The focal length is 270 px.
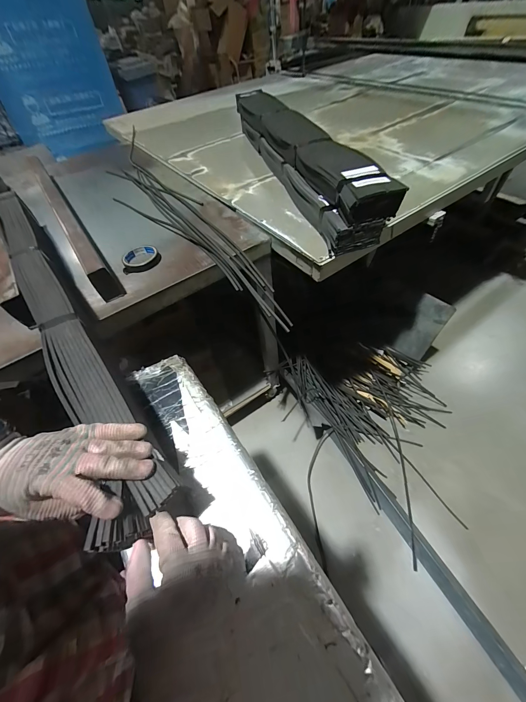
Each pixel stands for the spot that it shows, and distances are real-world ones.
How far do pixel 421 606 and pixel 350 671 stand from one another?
34.07 inches

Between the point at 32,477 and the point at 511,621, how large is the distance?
51.43 inches

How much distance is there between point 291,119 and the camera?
999 millimetres

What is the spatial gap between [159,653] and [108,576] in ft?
1.402

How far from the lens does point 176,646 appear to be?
205 millimetres

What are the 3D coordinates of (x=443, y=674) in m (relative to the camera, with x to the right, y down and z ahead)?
(0.507, 0.910, 0.770)

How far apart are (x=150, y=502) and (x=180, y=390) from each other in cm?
21.6

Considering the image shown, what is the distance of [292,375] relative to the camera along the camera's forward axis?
1.161 metres

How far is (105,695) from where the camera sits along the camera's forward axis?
392 millimetres

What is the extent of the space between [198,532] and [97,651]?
0.325m

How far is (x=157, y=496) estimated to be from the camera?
0.278 m

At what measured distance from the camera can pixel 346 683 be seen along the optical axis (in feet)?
0.864

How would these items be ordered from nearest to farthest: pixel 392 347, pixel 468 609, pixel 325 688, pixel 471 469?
pixel 325 688
pixel 468 609
pixel 471 469
pixel 392 347

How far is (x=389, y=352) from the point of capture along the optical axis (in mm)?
1329

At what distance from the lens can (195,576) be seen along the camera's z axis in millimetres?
231

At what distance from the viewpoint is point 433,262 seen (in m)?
1.965

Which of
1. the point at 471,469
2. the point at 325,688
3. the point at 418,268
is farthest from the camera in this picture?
the point at 418,268

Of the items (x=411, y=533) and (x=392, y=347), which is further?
(x=392, y=347)

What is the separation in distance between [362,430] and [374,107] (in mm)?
1583

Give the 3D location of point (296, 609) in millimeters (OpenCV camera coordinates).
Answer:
(37, 283, 300)

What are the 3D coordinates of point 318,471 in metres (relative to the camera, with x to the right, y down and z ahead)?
(0.225, 0.490, 1.113)

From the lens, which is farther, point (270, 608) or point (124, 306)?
point (124, 306)
